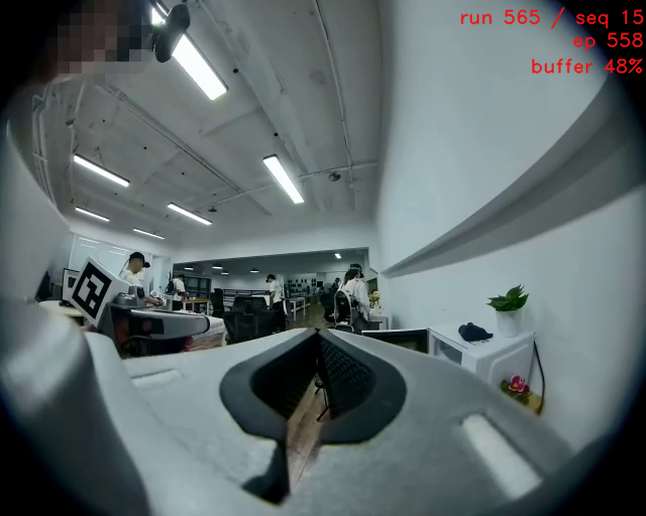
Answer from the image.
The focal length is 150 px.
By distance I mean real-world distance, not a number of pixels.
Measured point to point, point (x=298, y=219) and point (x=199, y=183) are 2.7 m apart.
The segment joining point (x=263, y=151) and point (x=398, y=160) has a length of 2.1 m.
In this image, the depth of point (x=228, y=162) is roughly 2.3 m.
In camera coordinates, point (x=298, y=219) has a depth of 4.1 m.
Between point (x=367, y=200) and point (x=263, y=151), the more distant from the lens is point (x=367, y=200).
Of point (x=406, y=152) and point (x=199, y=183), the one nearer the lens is point (x=406, y=152).
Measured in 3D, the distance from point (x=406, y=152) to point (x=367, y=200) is 2.4 m.
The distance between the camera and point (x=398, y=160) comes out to 1.2 m.
